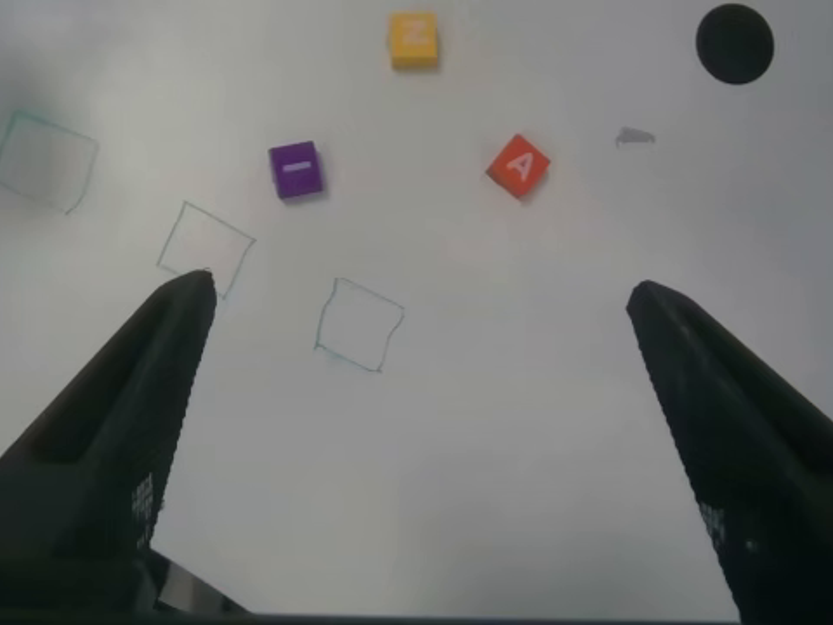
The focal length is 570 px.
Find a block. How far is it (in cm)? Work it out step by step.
Position in the image: (518, 167)
Endpoints: (504, 186), (534, 148)
Apparent span = sqrt((534 - 504)^2 + (186 - 148)^2) = 48 px
Physical span: about 3.2 cm
Depth = focal length * physical span / apparent span = 570 * 3.2 / 48 = 38.0 cm
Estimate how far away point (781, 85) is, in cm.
40.6
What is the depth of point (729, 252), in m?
0.398
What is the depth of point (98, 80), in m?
0.367
